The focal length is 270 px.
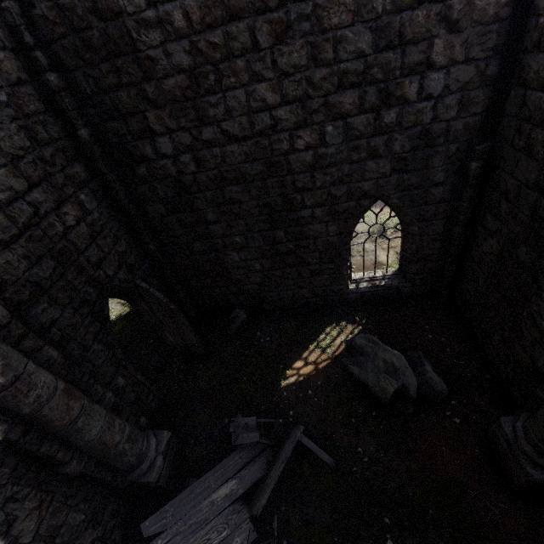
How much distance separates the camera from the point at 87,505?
5.16 meters

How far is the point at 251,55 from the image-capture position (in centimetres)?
507

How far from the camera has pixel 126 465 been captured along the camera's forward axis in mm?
5586

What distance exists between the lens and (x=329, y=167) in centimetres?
629

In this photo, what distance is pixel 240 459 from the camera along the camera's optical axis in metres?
6.22

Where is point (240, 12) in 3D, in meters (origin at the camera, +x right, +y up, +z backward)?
(-0.55, 4.49, -4.70)

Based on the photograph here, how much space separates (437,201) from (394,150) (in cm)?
183

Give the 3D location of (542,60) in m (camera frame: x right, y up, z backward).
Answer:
(4.33, 3.38, -4.35)

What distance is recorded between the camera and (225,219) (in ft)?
24.2

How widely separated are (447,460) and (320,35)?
28.6 feet

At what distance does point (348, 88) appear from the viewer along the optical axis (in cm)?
533

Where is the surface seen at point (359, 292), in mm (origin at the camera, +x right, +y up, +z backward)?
(2845, -680, -8883)

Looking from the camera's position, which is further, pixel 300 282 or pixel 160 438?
pixel 300 282

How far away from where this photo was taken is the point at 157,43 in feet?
16.5

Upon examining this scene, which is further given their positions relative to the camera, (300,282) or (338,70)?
(300,282)

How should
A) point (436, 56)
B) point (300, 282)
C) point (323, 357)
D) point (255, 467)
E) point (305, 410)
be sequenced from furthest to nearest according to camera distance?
point (300, 282)
point (323, 357)
point (305, 410)
point (255, 467)
point (436, 56)

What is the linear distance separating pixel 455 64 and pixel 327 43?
2.41 m

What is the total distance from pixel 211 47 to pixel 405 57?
11.7 ft

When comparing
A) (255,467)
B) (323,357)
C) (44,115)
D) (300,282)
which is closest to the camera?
(44,115)

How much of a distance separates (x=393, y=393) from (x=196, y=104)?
764cm

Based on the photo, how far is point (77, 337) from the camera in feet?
17.7

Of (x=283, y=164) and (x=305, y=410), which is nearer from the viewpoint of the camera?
(x=283, y=164)

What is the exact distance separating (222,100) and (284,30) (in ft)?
5.37
